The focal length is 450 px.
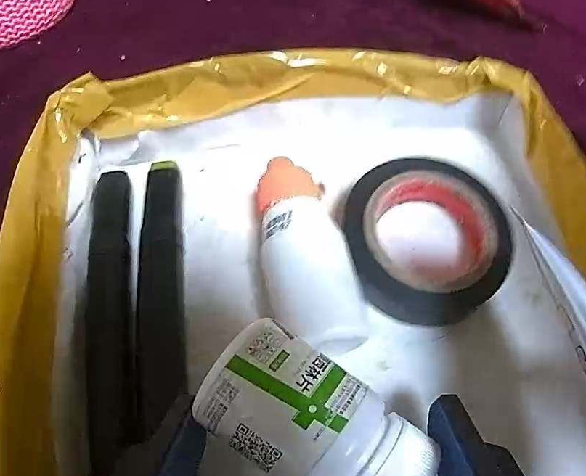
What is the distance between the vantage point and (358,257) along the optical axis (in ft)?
0.463

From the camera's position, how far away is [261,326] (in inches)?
3.96

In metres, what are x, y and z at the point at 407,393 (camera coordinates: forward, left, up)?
(0.133, -0.037, -0.049)

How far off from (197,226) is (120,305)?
0.040 meters

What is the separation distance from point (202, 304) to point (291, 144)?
67mm

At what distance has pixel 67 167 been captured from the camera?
0.141m

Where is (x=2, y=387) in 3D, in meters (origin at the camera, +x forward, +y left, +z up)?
(0.089, 0.072, -0.034)

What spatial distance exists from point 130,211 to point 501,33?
10.18 inches

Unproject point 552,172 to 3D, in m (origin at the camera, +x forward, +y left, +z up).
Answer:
(0.150, -0.098, 0.028)

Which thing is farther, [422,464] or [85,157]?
[85,157]

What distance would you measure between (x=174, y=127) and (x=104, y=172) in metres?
0.031

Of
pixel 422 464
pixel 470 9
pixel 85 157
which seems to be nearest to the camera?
pixel 422 464

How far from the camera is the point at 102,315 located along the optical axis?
12.9cm

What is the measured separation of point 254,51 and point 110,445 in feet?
0.634

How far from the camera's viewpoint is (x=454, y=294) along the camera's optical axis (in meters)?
0.133

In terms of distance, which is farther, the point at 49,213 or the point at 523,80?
the point at 523,80

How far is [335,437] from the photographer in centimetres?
8.6

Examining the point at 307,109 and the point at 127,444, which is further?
the point at 307,109

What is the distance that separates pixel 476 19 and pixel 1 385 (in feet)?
1.055

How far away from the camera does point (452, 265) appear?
14.9cm

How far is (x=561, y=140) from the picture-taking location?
0.143 metres

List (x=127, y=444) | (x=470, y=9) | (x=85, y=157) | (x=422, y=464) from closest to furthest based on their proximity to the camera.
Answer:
(x=422, y=464)
(x=127, y=444)
(x=85, y=157)
(x=470, y=9)

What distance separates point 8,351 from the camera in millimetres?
95
